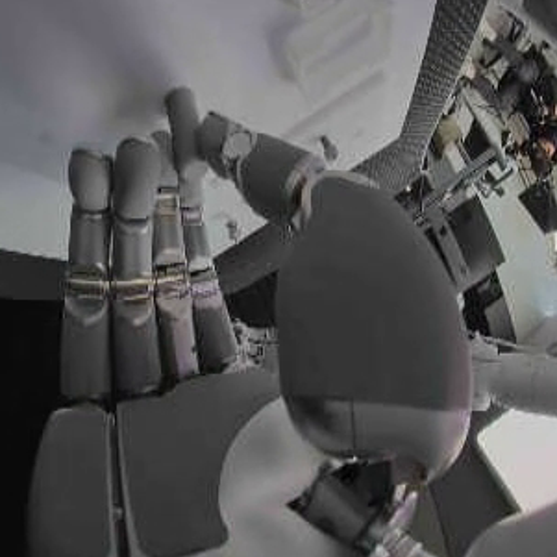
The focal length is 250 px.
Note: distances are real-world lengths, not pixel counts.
Q1. Can you measure pixel (174,26) to pixel (173,47)? No need to be exact.
A1. roughly 1 centimetre

Q2. Quick one: depth of pixel (263,82)? No need to be exact.
A2. 14 centimetres, roughly.

Q3. Which of pixel (467,171) and pixel (230,219) is at the greater distance from the camera?
A3. Pixel (467,171) lies farther out.

Q4. Guess how far pixel (30,167) is from the lens. No need to be exact.
A4. That's 9 centimetres.

Q5. Which of these two is further from the camera: pixel (173,47), pixel (465,259)?
A5. pixel (465,259)

Q6. the depth at pixel (174,26)? No need to be exact.
A6. 8 centimetres, roughly.

Q7. Kindly provide the distance between pixel (263,82) and pixel (467,171). No need to be exact.
A7. About 129 centimetres apart.

